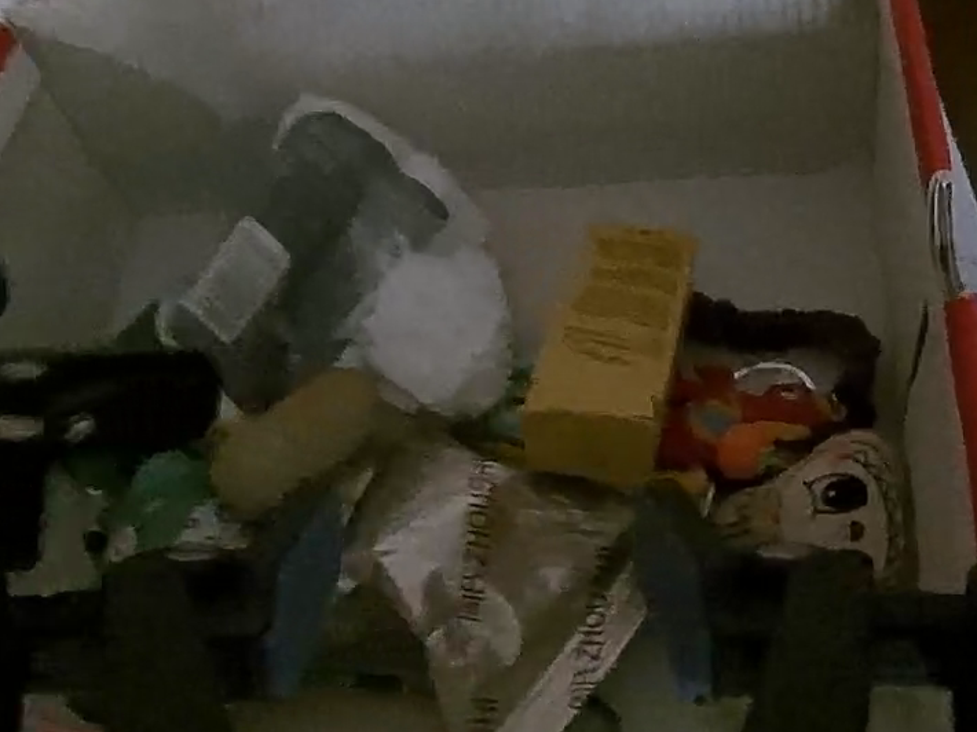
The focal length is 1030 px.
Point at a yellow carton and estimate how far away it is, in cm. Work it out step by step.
Position in the image: (593, 410)
Edge pixels: (546, 338), (673, 364)
Size in pixels = sqrt((673 - 546)^2 + (364 - 338)^2) = 130 px
Real size ≈ 2.9 cm
Distance from the camera = focal length * real size / size in pixels = 1030 * 2.9 / 130 = 23.0 cm
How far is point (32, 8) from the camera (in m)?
0.298
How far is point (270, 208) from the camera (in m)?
0.278
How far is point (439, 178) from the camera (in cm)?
30.8
